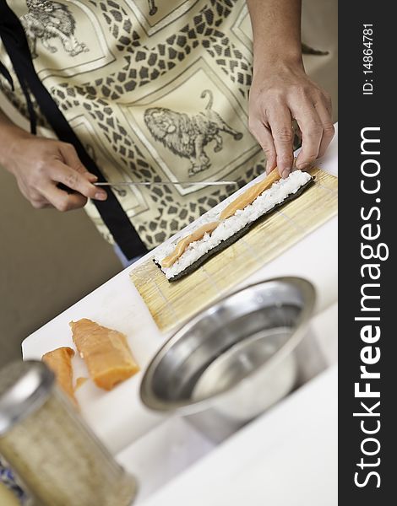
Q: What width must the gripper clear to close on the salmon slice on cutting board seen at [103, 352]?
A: 5 centimeters
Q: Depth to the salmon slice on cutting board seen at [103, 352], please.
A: 116 centimeters
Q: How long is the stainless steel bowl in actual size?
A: 19 centimeters
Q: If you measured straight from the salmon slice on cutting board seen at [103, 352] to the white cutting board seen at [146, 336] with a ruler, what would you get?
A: 7 centimeters
